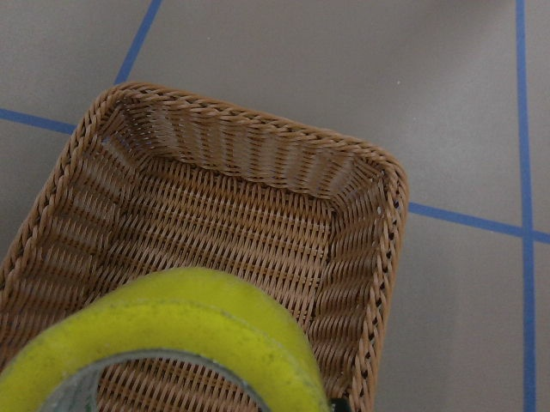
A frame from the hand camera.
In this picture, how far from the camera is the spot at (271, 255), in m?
Approx. 0.324 metres
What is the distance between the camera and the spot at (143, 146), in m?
Approx. 0.336 metres
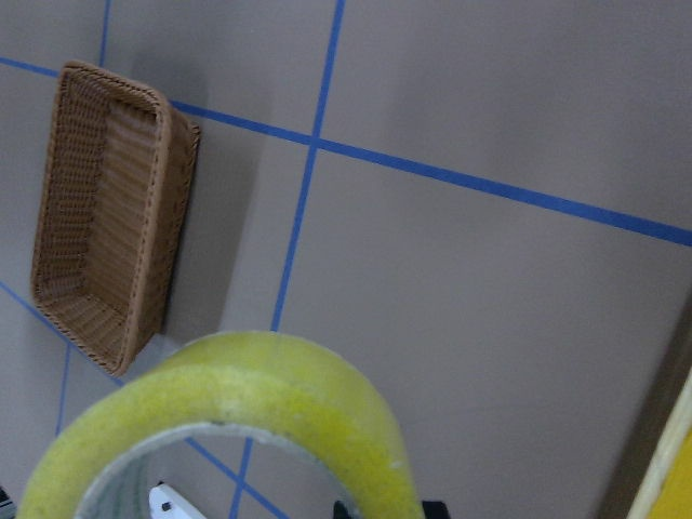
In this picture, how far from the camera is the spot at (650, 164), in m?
Approx. 0.327 metres
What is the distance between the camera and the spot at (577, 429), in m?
Approx. 0.360 metres
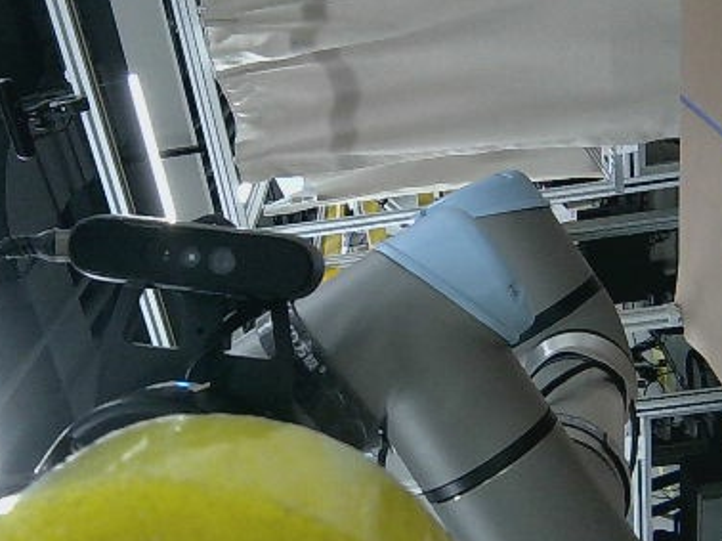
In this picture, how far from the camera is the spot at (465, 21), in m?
Approx. 1.902 metres
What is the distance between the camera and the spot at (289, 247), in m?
Approx. 0.301 metres
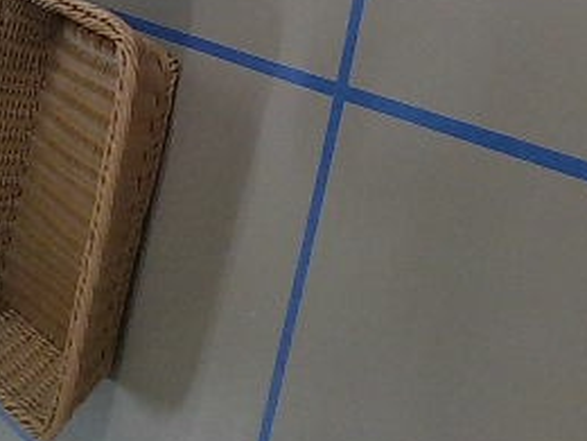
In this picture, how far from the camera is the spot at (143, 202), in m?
Approx. 0.805 metres
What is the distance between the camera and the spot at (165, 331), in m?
Approx. 0.810 metres
